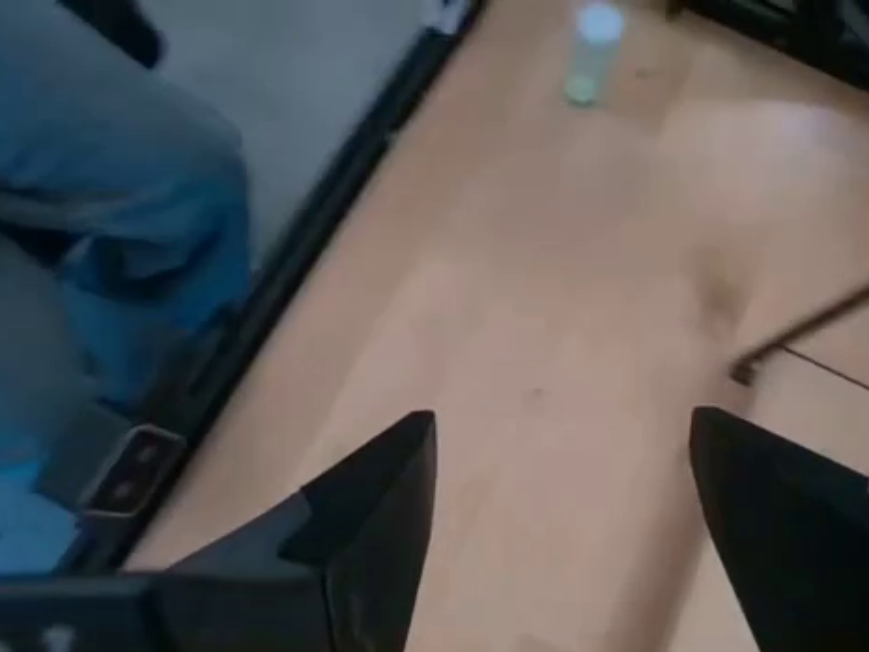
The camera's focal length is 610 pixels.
The horizontal and vertical correction to target the green-tinted bottle at pixel <593, 45> is 3.4 cm to the right and 8.8 cm up.
For the fingertips to be even with the green-tinted bottle at pixel <593, 45>, the arm must advance 28.2 cm.
